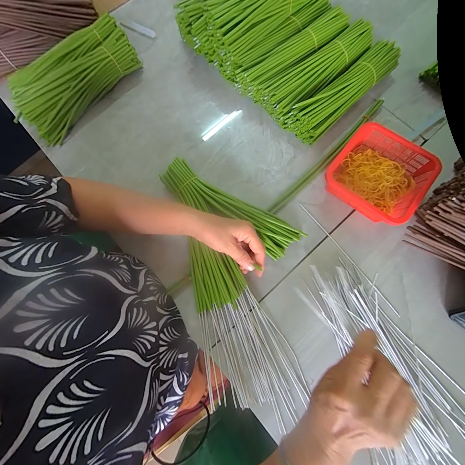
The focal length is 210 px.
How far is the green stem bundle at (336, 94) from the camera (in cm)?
43.2
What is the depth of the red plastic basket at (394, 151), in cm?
38.7
